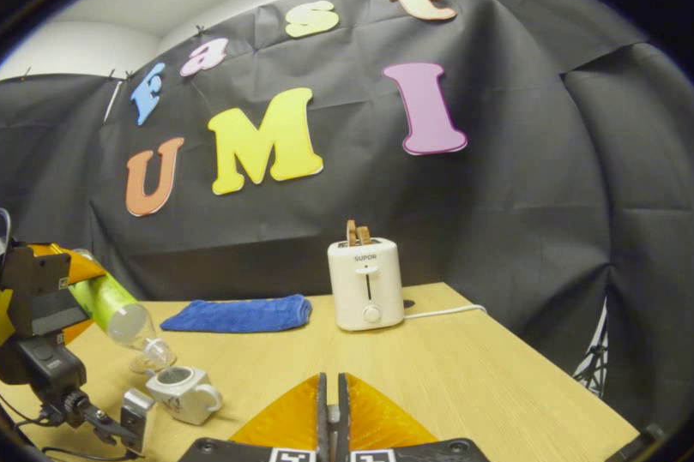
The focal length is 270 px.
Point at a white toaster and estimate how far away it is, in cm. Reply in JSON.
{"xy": [366, 285], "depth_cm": 45.8}
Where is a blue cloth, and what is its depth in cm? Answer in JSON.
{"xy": [249, 315], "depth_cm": 57.0}
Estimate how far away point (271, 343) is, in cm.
45.5
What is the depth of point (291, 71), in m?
0.677
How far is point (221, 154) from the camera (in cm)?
74.9
